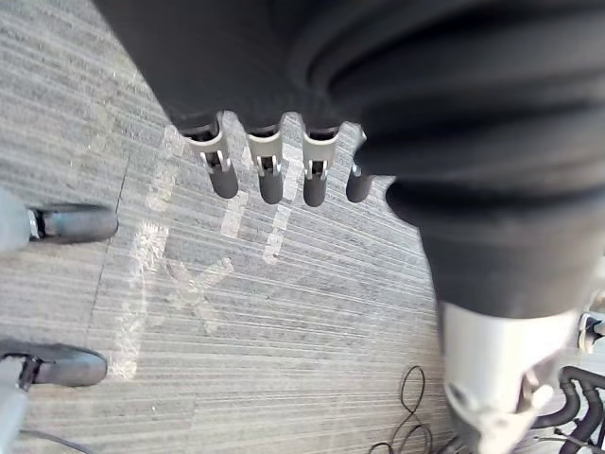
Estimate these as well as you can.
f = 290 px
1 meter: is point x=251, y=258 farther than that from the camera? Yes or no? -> no
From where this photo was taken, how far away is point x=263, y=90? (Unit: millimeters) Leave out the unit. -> 81
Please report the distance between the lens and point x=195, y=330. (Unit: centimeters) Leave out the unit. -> 64.7
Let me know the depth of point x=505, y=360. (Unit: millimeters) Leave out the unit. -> 97
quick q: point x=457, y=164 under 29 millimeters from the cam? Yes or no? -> no
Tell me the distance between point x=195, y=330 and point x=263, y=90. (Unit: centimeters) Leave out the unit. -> 67.0
